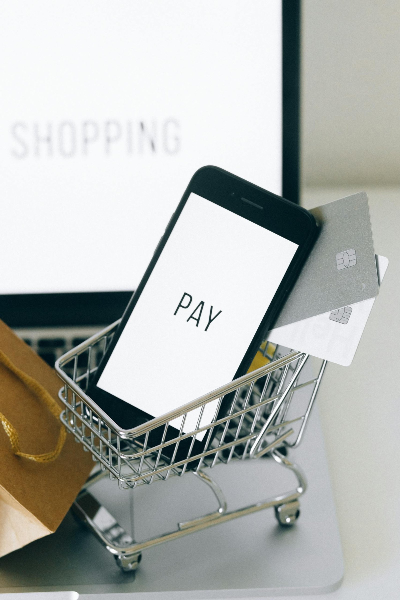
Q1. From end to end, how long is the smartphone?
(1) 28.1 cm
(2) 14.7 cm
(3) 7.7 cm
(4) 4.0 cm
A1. (2)

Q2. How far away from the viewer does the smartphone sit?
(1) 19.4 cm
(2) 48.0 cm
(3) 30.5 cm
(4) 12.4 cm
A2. (2)

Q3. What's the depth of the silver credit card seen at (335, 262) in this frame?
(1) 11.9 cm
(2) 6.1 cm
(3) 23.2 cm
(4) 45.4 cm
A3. (4)

